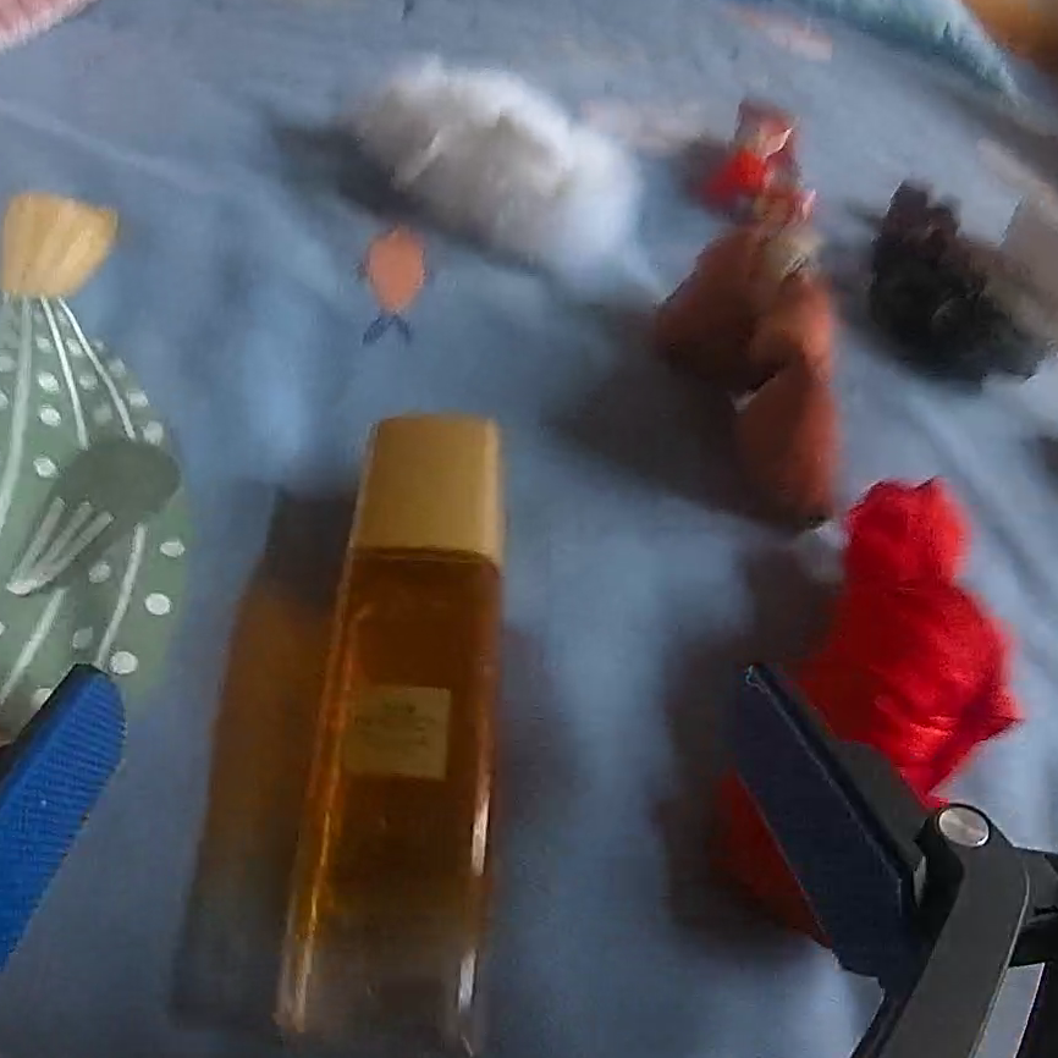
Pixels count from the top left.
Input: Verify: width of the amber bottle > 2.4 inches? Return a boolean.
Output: False
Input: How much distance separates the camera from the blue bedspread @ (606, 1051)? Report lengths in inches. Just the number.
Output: 3.6
